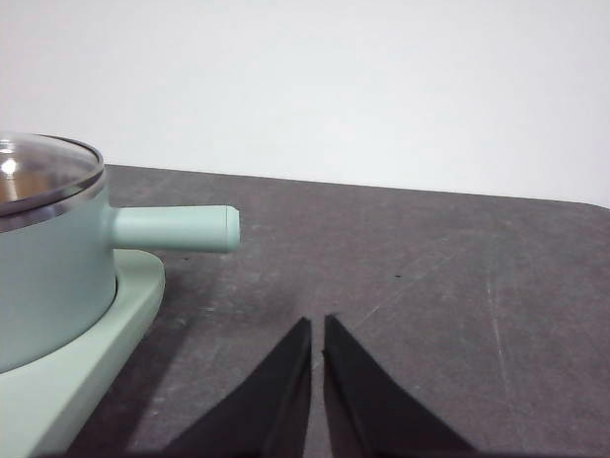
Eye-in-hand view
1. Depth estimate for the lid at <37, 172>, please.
The camera is 30.4 cm from the lid at <37, 172>.
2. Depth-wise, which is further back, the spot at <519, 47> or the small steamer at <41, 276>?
The spot at <519, 47>, I'd say.
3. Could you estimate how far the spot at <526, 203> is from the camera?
That's 70.6 cm.
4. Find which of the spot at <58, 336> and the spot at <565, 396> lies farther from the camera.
the spot at <565, 396>
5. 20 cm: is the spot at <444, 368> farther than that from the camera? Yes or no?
yes
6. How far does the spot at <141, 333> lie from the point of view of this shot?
Depth: 31.5 cm.
